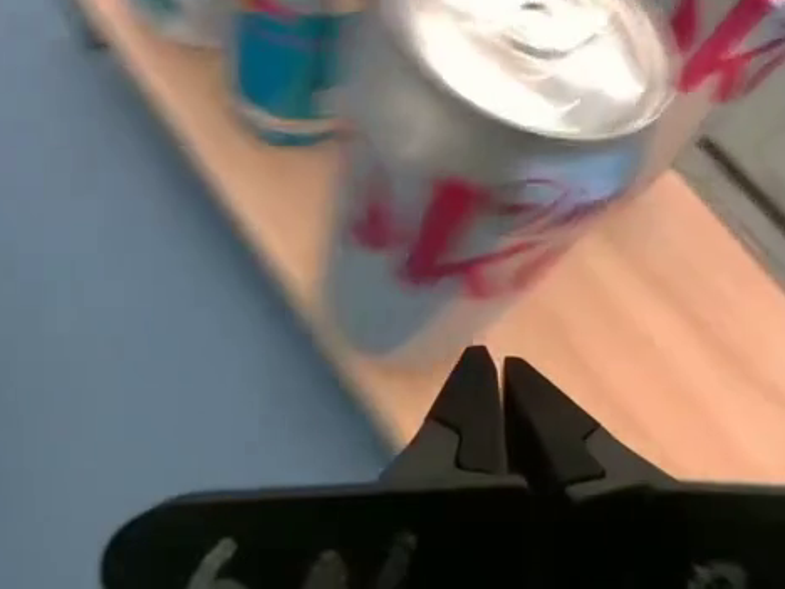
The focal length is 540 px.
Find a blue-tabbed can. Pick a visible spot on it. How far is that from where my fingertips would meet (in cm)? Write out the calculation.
Where the fingertips would meet: pixel (500, 381), depth ~ 10.9 cm
Blue-tabbed can: pixel (296, 17), depth ~ 16.0 cm
Forward = object depth - fingertip depth = 16.0 - 10.9 = 5.1 cm
Right of the fingertips ~ -5.6 cm
Down from the fingertips ~ -9.9 cm
Total distance = sqrt(forward**2 + right**2 + down**2) = sqrt(5.1**2 + (-5.6)**2 + (-9.9)**2) = 12.5 cm
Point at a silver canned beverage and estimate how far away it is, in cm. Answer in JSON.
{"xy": [507, 94], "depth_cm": 9.0}
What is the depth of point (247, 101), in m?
0.190
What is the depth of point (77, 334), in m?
0.215
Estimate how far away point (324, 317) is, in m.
0.191
